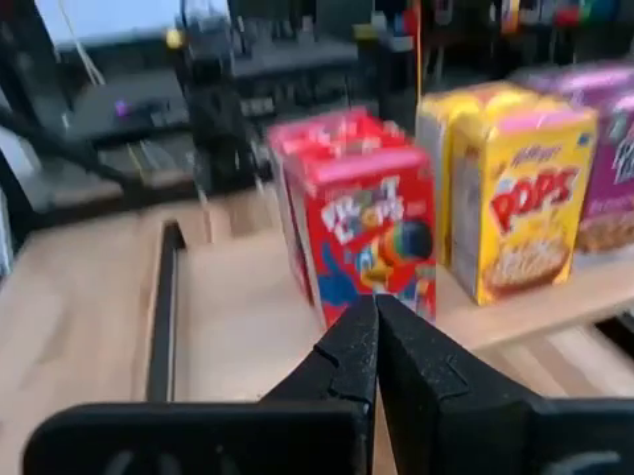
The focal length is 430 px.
1. In this picture, how far from the camera is pixel (412, 285)?
1) 25.9 centimeters
2) 12.3 centimeters
3) 54.9 centimeters
1)
2. Relative to the camera, is pixel (510, 389) nearer than pixel (25, 49)?
1) Yes
2) No
1)
3. Which object lies further away from the lens, pixel (576, 316) or pixel (198, 42)?
1) pixel (576, 316)
2) pixel (198, 42)
2)
4. At what distance from the camera does pixel (462, 242) appear?
1) 101.7 centimeters
2) 54.0 centimeters
3) 28.7 centimeters
3)
5. Estimate depth: pixel (535, 172).
1) 10.0 centimeters
2) 15.7 centimeters
3) 24.7 centimeters
4) 38.7 centimeters
3)
6. What's the 3D distance pixel (462, 242) to pixel (25, 49)?
1) 41.0 centimeters
2) 86.7 centimeters
3) 388.2 centimeters
4) 183.5 centimeters
3)
